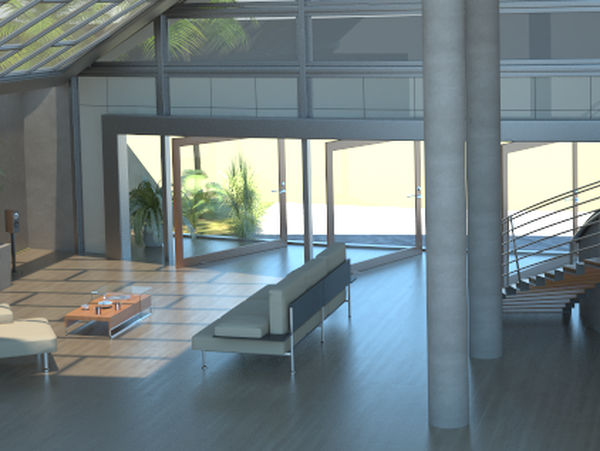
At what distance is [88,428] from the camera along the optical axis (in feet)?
39.7

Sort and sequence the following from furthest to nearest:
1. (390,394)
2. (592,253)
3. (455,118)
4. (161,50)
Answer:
(161,50) > (592,253) > (390,394) > (455,118)

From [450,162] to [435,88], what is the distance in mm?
683

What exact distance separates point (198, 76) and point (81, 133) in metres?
2.45

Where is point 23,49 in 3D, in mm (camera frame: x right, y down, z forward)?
(-3695, -2355, 16797)

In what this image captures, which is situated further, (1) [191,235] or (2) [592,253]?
(1) [191,235]

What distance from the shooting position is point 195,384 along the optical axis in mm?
13364

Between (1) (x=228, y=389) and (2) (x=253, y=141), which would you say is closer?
(1) (x=228, y=389)

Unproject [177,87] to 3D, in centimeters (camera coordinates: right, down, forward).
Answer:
(-188, -211, 1925)

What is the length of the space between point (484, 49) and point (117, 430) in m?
5.45

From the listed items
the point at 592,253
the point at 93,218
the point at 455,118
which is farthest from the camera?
the point at 93,218

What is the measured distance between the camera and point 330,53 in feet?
59.5

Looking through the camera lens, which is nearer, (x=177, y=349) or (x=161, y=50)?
(x=177, y=349)

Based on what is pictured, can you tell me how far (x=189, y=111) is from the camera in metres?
19.2

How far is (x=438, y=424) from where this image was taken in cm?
1183

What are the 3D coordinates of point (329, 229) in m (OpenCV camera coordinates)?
(0.42, 0.06, 18.01)

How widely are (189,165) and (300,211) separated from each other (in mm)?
5194

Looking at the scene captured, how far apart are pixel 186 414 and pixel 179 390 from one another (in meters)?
0.80

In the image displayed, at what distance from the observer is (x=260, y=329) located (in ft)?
44.1

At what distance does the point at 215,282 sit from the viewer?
18.2 metres

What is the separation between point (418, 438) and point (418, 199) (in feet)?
27.6

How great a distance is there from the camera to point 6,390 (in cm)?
1337

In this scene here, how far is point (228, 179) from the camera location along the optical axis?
19689 millimetres
